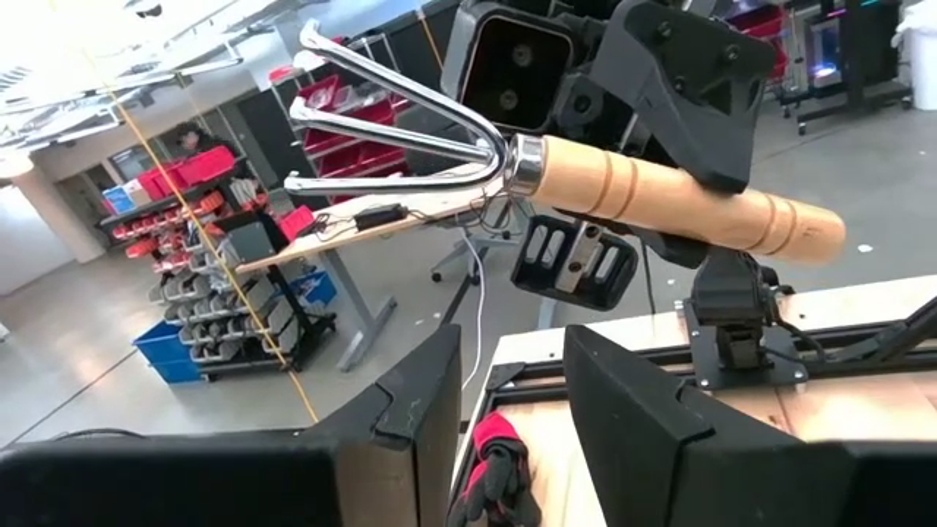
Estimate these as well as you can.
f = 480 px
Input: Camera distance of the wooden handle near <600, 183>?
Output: ~11.5 cm
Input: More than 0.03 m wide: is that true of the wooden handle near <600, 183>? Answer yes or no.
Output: no
